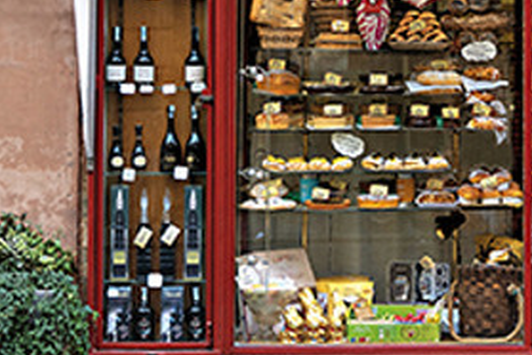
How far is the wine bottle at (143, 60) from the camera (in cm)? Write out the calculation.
Edges: (143, 25), (143, 86)
Physical size ≈ 35.8 cm
Size in the image = 86 − 25 = 61 px
Focal length ≈ 1520 px
Depth = focal length × physical size / size in the image = 1520 × 35.8 / 61 = 892.1 cm
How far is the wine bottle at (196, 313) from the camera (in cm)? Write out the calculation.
Edges: (194, 284), (196, 342)
Physical size ≈ 33.1 cm
Size in the image = √((196 − 194)² + (342 − 284)²) = 58 px
Depth = focal length × physical size / size in the image = 1520 × 33.1 / 58 = 867.4 cm
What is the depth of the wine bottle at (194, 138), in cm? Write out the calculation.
Edges: (195, 101), (195, 175)
Physical size ≈ 42.5 cm
Size in the image = 175 − 101 = 74 px
Depth = focal length × physical size / size in the image = 1520 × 42.5 / 74 = 873.0 cm
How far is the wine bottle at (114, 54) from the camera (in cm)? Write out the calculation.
Edges: (116, 24), (116, 84)
Physical size ≈ 34.6 cm
Size in the image = 84 − 24 = 60 px
Depth = focal length × physical size / size in the image = 1520 × 34.6 / 60 = 876.5 cm
